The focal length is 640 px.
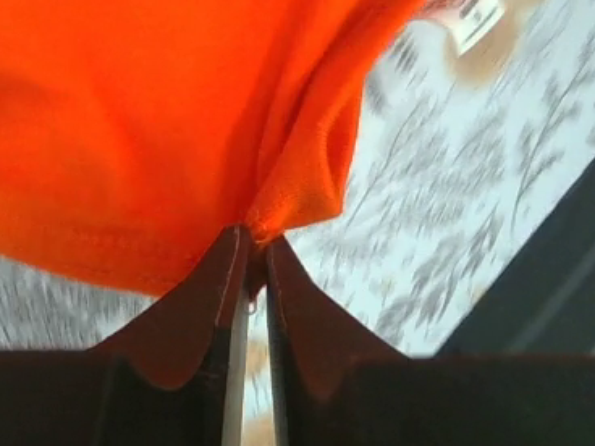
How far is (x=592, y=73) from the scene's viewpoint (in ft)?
1.057

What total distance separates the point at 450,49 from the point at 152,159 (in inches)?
5.73

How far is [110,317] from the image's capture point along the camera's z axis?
0.812 ft

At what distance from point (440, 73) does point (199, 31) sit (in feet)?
0.393

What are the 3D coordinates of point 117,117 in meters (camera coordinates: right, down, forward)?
(-0.057, -0.033, 0.195)

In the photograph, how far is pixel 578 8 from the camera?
29.9 cm

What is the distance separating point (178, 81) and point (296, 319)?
0.423 feet

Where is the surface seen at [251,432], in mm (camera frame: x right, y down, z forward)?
(-22, 99, 311)

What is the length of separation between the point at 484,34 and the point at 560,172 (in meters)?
0.101

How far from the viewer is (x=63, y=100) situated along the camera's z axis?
18.8cm

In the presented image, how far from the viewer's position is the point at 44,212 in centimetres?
19.3

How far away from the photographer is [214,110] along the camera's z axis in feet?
0.661

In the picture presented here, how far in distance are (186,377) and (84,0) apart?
155 mm

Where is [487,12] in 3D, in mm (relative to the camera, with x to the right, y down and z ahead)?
(80, -89, 266)

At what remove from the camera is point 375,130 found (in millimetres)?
272

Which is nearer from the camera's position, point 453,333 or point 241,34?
point 241,34

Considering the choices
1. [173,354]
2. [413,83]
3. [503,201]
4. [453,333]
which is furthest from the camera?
[453,333]

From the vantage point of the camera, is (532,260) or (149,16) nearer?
(149,16)

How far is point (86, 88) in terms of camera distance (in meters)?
0.190

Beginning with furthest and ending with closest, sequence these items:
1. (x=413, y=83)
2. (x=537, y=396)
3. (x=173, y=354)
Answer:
(x=413, y=83) > (x=173, y=354) > (x=537, y=396)

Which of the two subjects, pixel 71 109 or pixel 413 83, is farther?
pixel 413 83

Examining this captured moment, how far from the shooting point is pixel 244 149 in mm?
199

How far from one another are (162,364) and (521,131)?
27.8cm
